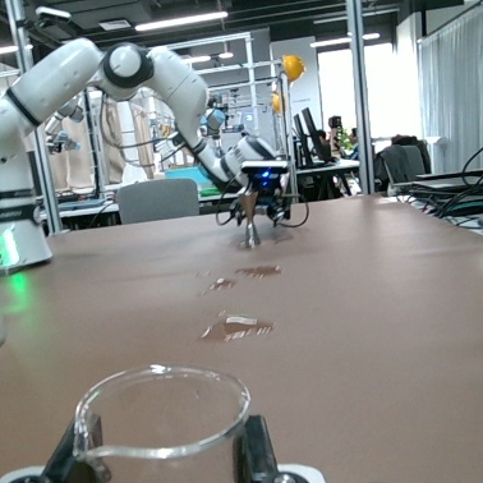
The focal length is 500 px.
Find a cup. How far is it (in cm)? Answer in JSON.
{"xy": [157, 428], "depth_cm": 16.0}
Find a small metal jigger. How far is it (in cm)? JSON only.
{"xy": [248, 197], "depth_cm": 112.4}
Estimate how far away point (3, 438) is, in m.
0.416
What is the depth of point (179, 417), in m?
0.160
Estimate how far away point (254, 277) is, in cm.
83.7
